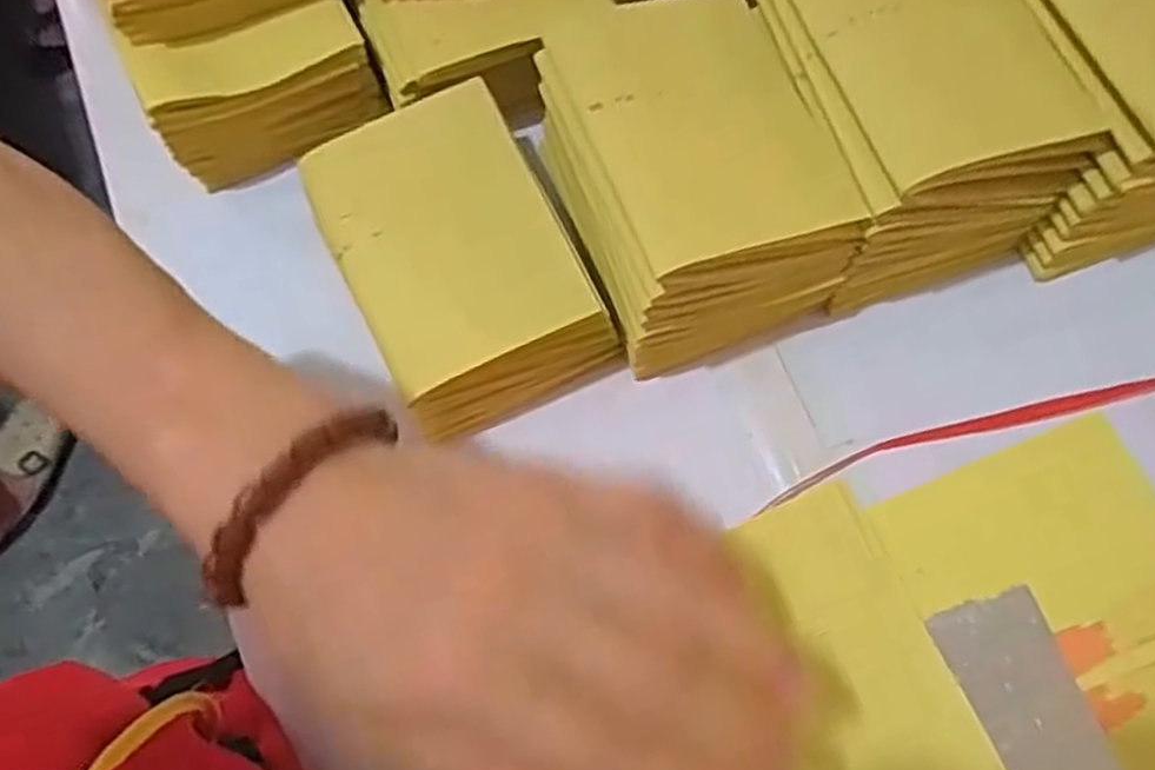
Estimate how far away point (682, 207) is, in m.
0.44
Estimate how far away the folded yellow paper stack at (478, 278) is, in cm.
49.1
